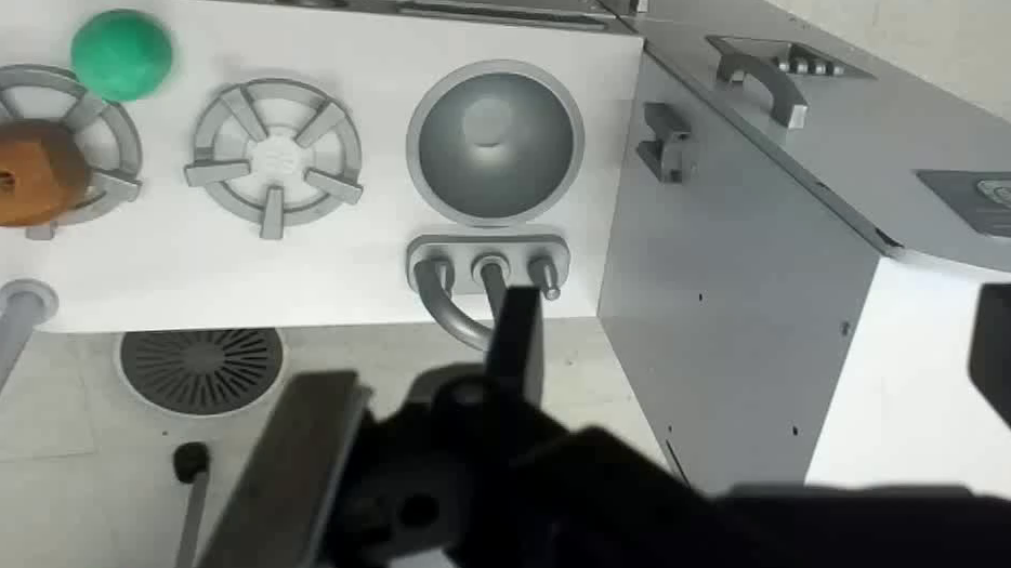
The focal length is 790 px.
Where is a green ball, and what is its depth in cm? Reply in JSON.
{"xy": [123, 52], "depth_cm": 54.9}
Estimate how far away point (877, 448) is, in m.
0.42
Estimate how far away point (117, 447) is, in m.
1.26
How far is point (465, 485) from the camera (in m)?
0.11
